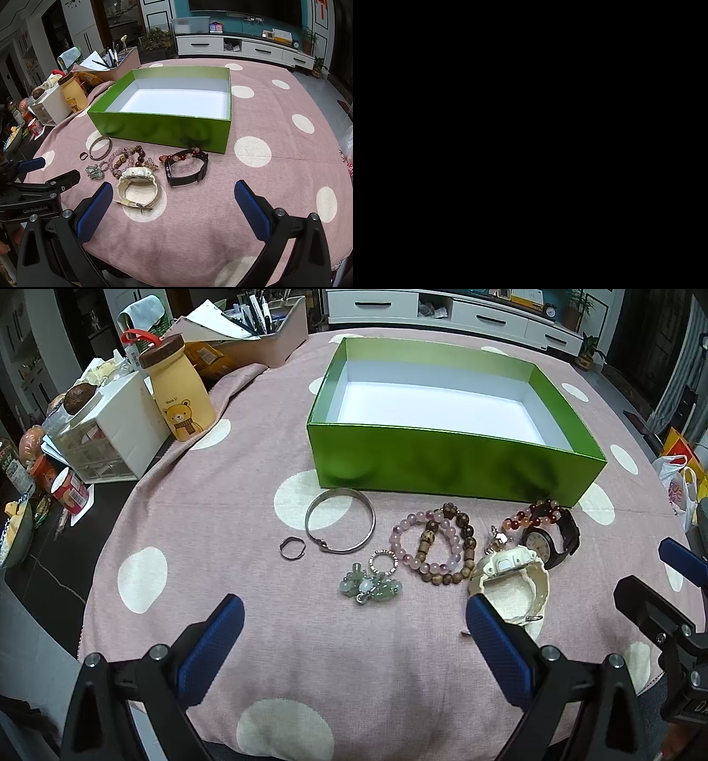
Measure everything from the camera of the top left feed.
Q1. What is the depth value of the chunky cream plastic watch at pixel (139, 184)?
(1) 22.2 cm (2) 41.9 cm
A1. 1

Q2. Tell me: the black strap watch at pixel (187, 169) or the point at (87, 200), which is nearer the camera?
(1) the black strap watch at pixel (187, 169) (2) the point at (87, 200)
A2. 2

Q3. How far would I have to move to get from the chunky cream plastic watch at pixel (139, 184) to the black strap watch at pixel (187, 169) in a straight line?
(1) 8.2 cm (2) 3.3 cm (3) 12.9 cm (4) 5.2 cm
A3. 1

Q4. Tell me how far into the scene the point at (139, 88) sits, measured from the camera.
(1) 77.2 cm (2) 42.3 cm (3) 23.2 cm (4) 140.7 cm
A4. 2

